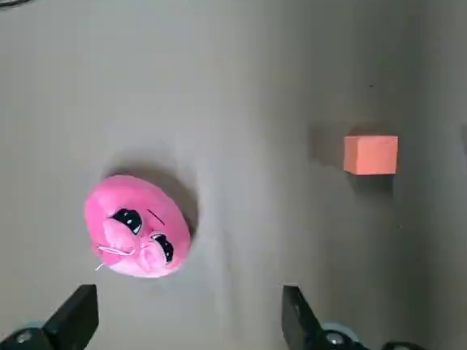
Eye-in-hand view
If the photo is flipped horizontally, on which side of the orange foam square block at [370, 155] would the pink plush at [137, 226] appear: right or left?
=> right
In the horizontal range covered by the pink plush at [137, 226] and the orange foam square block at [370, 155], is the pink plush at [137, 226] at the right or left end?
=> left
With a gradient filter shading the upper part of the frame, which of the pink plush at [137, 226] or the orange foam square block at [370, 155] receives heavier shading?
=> the orange foam square block
